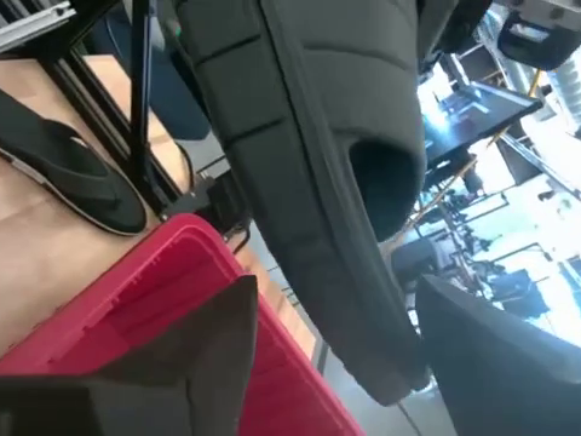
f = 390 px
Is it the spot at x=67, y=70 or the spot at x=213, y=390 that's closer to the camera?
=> Pretty sure it's the spot at x=213, y=390.
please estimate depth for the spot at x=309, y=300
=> The camera is 9.6 centimeters from the spot at x=309, y=300.
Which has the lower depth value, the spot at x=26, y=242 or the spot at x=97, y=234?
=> The spot at x=26, y=242, by the look of it.
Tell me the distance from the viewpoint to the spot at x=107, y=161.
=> Its depth is about 64.1 centimeters.
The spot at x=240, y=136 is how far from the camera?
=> Maybe 8.6 centimeters.
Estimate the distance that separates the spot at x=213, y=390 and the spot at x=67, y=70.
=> Around 72.2 centimeters, point to point.
